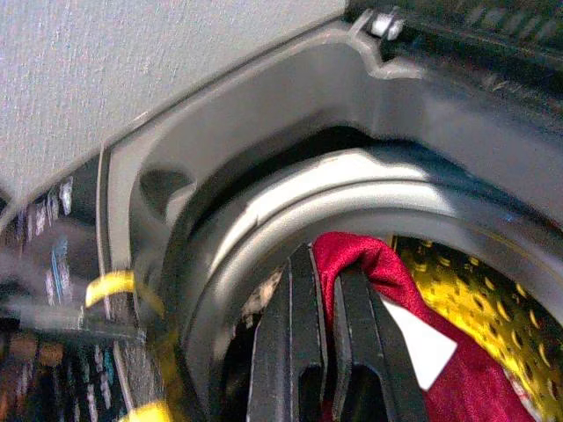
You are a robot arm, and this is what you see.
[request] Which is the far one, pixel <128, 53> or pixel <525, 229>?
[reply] Of pixel <128, 53> and pixel <525, 229>, the one sitting further away is pixel <128, 53>.
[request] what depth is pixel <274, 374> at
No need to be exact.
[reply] The depth of pixel <274, 374> is 7 cm.
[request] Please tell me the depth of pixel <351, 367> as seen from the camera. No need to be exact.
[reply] From the viewpoint of this photo, pixel <351, 367> is 7 cm away.
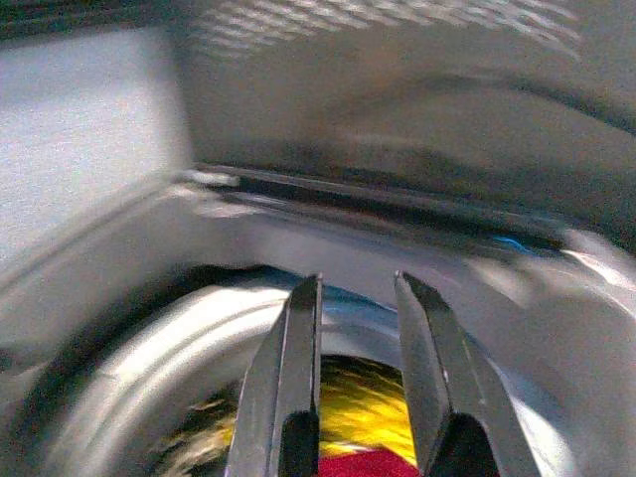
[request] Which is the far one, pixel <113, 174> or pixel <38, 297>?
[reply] Of pixel <113, 174> and pixel <38, 297>, the one sitting further away is pixel <113, 174>.
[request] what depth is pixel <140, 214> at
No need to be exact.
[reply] The depth of pixel <140, 214> is 39 cm.
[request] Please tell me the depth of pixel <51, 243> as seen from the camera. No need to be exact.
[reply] From the viewpoint of this photo, pixel <51, 243> is 34 cm away.
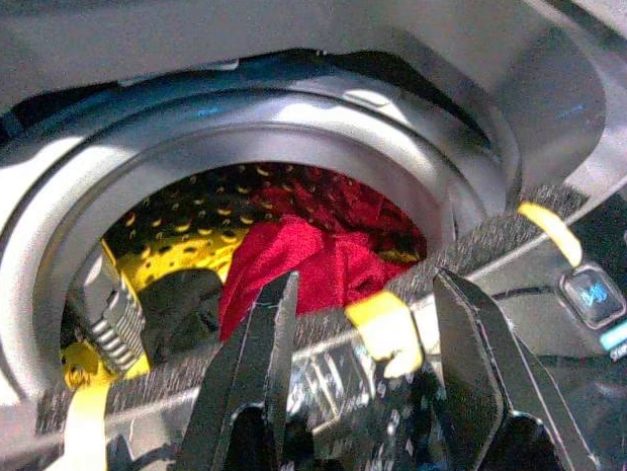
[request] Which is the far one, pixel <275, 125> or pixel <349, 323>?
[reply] Of pixel <275, 125> and pixel <349, 323>, the one sitting further away is pixel <275, 125>.
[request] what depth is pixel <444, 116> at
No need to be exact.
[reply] The depth of pixel <444, 116> is 38 cm.
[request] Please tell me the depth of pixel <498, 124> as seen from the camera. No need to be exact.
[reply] From the viewpoint of this photo, pixel <498, 124> is 29 cm away.
